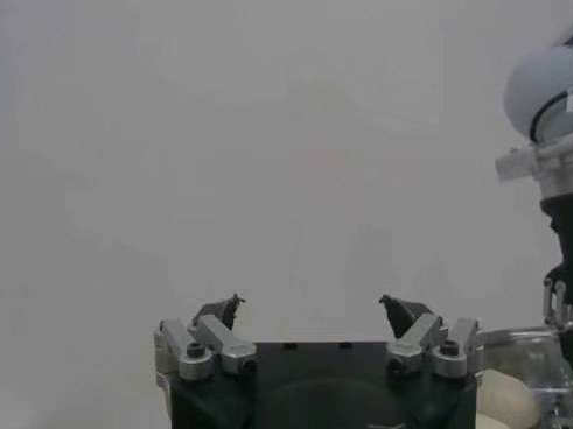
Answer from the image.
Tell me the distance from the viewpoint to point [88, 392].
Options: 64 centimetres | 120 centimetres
64 centimetres
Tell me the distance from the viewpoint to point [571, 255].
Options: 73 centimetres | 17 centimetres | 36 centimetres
36 centimetres
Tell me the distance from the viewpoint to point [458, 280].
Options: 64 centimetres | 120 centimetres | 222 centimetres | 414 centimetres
64 centimetres
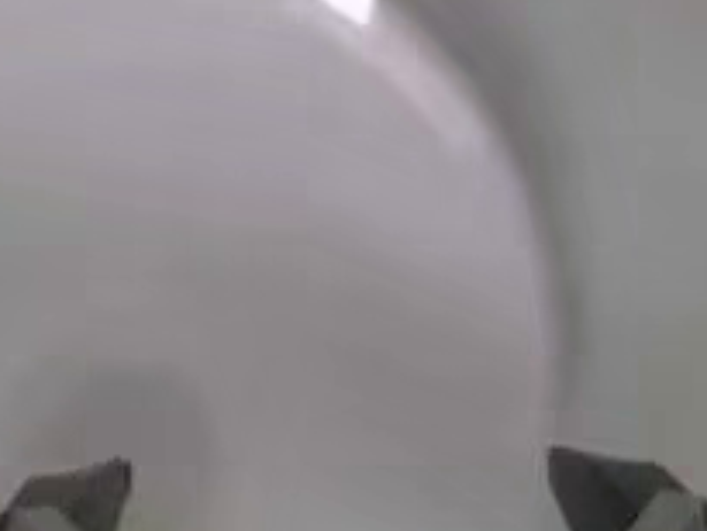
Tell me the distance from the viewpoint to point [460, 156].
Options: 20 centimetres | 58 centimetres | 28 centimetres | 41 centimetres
41 centimetres
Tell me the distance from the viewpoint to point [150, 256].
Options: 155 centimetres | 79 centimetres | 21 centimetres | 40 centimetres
40 centimetres
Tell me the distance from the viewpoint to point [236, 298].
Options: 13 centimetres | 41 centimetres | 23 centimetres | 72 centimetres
41 centimetres
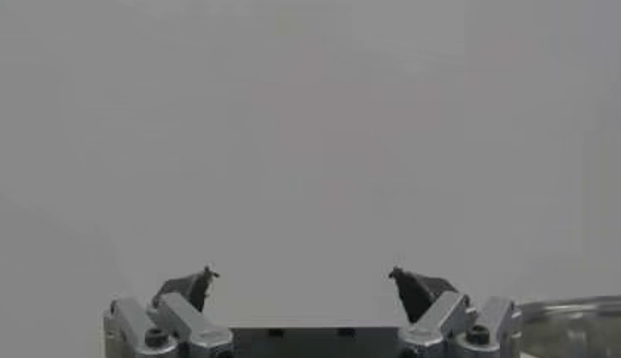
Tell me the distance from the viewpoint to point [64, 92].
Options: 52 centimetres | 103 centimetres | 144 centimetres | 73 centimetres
52 centimetres
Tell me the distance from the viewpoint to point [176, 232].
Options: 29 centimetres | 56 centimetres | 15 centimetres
56 centimetres
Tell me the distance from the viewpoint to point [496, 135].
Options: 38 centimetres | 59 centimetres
59 centimetres
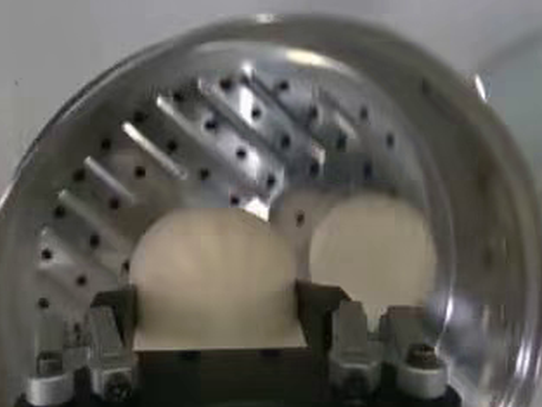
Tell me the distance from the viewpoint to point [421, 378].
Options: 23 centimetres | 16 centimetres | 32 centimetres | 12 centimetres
16 centimetres
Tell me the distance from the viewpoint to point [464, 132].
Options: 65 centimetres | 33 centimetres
33 centimetres
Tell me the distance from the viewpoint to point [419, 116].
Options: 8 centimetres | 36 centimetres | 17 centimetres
36 centimetres
